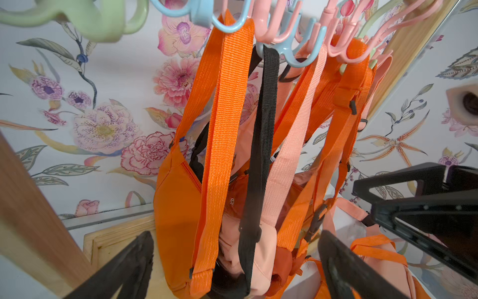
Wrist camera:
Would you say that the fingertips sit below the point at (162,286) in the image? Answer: No.
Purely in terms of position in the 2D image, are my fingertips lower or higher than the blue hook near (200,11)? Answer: Lower.
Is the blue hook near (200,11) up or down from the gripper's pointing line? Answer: Up.
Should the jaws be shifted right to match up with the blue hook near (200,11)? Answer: No.
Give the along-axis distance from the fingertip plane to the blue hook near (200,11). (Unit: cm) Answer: 6.1 centimeters.
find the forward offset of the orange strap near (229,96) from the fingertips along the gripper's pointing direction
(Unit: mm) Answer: 78 millimeters.
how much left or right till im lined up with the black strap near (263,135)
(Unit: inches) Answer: 1.1 inches to the right.
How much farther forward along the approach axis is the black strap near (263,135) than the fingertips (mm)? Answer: 96 millimeters.
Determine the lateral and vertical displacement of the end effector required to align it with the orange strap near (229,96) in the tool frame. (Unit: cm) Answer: 0.6 centimeters to the left and 6.0 centimeters up.
